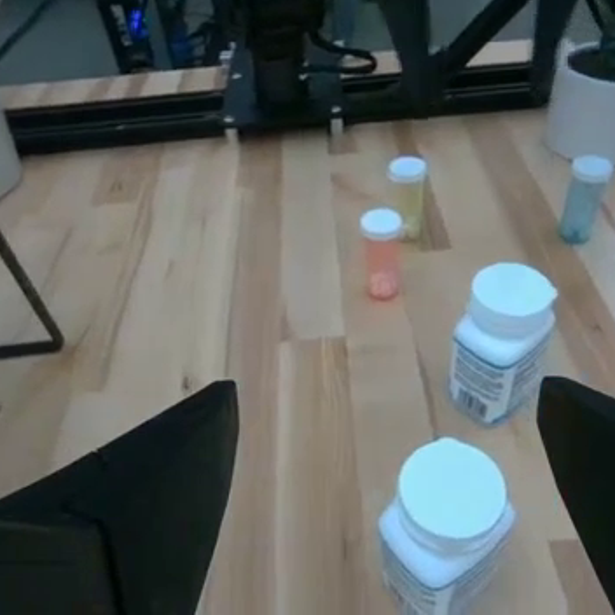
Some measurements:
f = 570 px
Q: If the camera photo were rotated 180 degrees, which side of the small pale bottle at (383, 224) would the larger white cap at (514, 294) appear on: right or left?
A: left
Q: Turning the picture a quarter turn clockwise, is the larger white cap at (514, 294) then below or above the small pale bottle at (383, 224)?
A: below
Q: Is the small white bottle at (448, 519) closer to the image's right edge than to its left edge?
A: yes
